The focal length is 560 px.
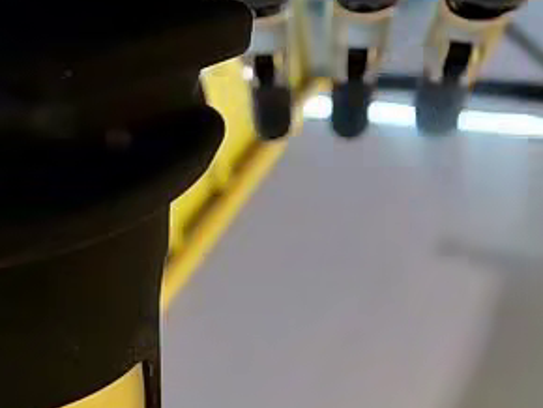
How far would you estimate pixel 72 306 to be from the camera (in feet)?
0.21

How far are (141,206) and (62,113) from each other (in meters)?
0.01

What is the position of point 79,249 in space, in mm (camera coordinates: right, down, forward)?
(-21, 5, 62)

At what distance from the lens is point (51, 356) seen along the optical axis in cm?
6.7

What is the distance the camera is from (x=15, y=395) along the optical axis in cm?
6.8

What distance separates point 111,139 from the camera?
0.06 meters

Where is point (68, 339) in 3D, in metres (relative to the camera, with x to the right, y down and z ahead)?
(-0.024, 0.016, 0.067)

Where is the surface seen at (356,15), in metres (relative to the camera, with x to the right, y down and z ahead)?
(0.021, -0.045, 0.136)

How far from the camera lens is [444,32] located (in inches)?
5.68

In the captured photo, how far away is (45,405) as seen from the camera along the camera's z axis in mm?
71

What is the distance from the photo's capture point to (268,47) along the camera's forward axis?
0.479 ft

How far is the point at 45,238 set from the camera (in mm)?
55

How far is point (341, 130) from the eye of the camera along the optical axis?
190mm
